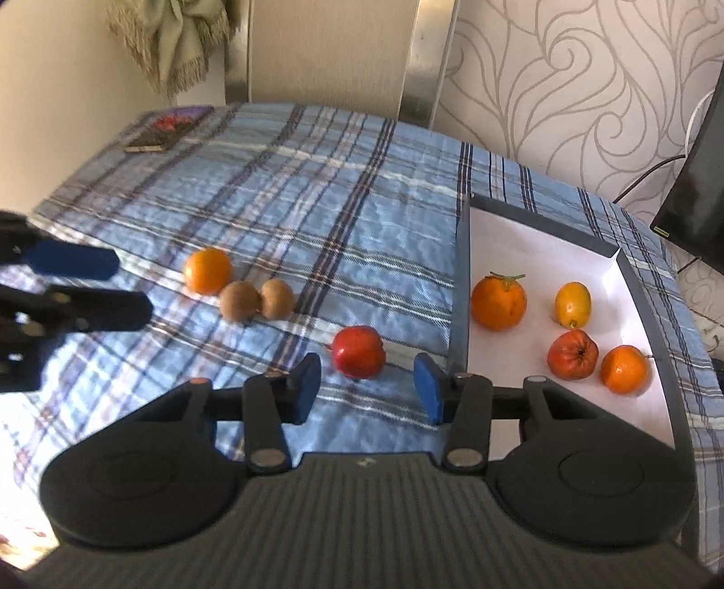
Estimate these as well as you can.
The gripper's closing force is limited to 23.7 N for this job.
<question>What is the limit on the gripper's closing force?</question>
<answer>23.7 N</answer>
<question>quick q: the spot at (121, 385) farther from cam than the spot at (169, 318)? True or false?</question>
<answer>false</answer>
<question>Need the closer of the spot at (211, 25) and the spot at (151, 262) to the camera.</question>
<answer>the spot at (151, 262)</answer>
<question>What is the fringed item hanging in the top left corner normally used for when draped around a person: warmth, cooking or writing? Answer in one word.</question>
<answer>Warmth</answer>
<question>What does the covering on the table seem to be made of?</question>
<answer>It seems to be made of woven fabric.</answer>
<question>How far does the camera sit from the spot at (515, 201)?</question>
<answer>14.2 inches</answer>
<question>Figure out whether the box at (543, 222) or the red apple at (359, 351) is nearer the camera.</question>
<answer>the red apple</answer>
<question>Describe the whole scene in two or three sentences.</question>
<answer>A table covered with a blue plaid cloth holds several pieces of round produce, some loose and some inside a shallow grey-rimmed tray with a pale interior. Black gripper fingers reach in from the bottom of the view, and another dark mechanical part is at the left edge. Behind the table are a wall with a swirling pattern and a draped fringed cloth.</answer>
